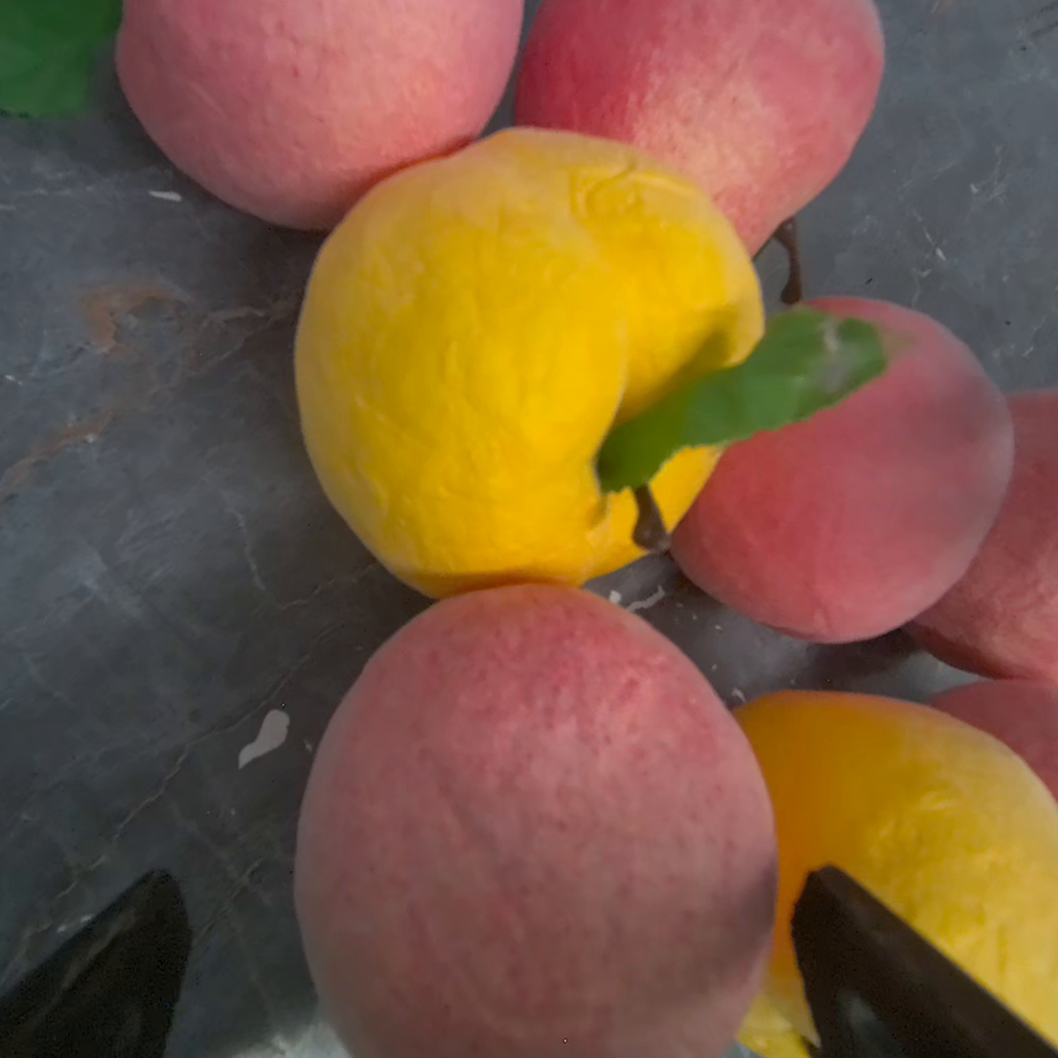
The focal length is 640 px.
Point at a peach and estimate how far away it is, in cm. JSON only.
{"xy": [535, 839], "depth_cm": 7.4}
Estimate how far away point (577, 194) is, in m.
0.090
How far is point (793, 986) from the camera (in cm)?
10.7
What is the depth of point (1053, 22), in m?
0.344
